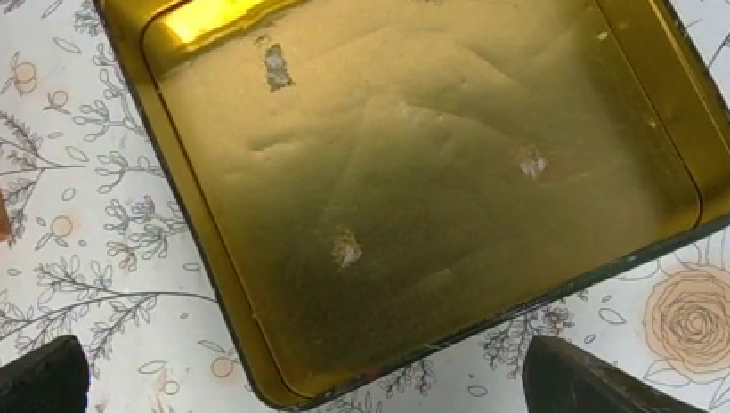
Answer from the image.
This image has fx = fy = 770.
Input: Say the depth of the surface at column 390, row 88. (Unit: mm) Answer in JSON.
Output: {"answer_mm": 305}
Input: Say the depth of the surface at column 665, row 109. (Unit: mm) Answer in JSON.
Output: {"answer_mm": 285}
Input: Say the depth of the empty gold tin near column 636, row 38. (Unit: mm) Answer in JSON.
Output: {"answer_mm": 284}
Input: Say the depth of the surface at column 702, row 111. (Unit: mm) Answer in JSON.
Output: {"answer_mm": 259}
